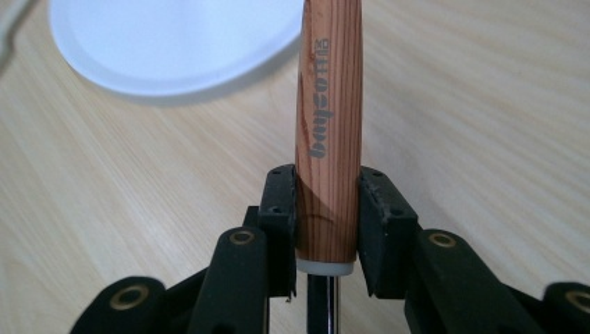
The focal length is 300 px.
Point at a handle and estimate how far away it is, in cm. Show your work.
Location: (330, 57)
Endpoints: (296, 136), (361, 138)
Size in the image = √((361 - 296)² + (138 - 136)²) = 65 px
Real size ≈ 2.0 cm
Depth = focal length · real size / size in the image = 300 · 2.0 / 65 = 9.2 cm
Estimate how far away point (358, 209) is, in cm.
9.2
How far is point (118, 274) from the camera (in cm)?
15.8
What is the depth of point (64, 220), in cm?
17.2
